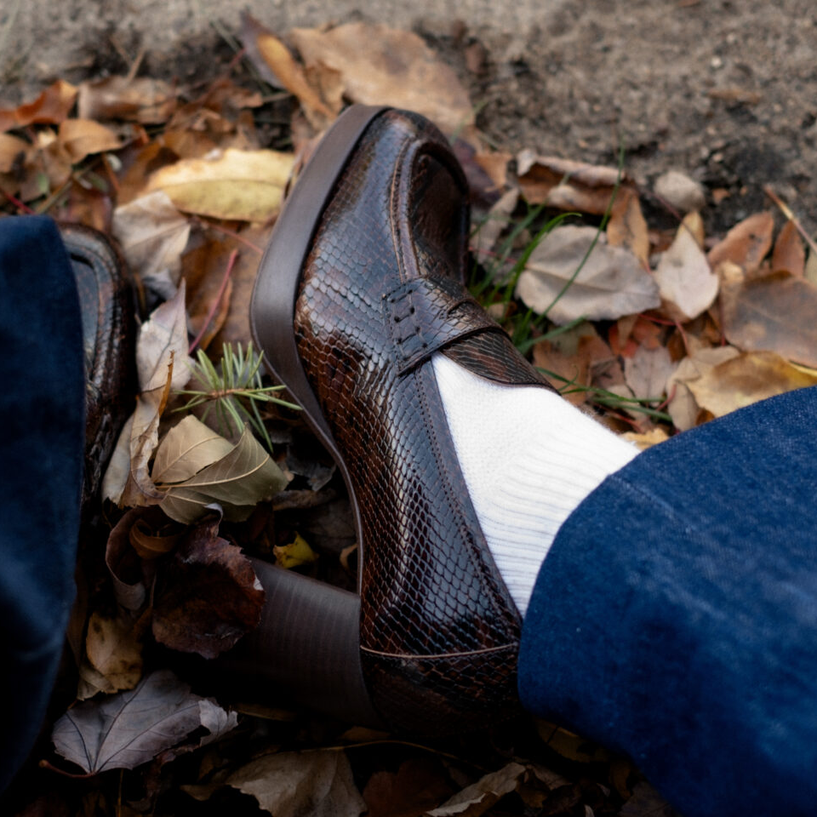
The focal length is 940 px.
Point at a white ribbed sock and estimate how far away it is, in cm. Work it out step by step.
Position in the image: (523, 465)
Edge pixels: (445, 357), (526, 609)
Apparent span = sqrt((526 - 445)^2 + (609 - 357)^2) = 265 px
True span ≈ 9.5 cm
Depth = focal length * true span / apparent span = 940 * 9.5 / 265 = 33.7 cm
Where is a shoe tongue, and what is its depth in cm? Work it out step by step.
Position in the image: (494, 359)
Edge pixels: (448, 343), (551, 384)
Apparent span = sqrt((551 - 448)^2 + (384 - 343)^2) = 111 px
True span ≈ 4.3 cm
Depth = focal length * true span / apparent span = 940 * 4.3 / 111 = 36.4 cm
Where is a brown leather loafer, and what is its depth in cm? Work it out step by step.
Position in the image: (389, 410)
Edge pixels: (355, 106), (438, 729)
Apparent span = sqrt((438 - 355)^2 + (729 - 106)^2) = 629 px
True span ≈ 24.7 cm
Depth = focal length * true span / apparent span = 940 * 24.7 / 629 = 36.9 cm
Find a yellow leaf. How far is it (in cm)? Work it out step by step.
Position in the image: (227, 184)
Edge pixels: (147, 187), (287, 180)
Apparent span = sqrt((287 - 147)^2 + (187 - 180)^2) = 140 px
True span ≈ 6.6 cm
Depth = focal length * true span / apparent span = 940 * 6.6 / 140 = 44.3 cm
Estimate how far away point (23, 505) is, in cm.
25.2
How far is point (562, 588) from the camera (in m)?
0.29
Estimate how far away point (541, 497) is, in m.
0.32
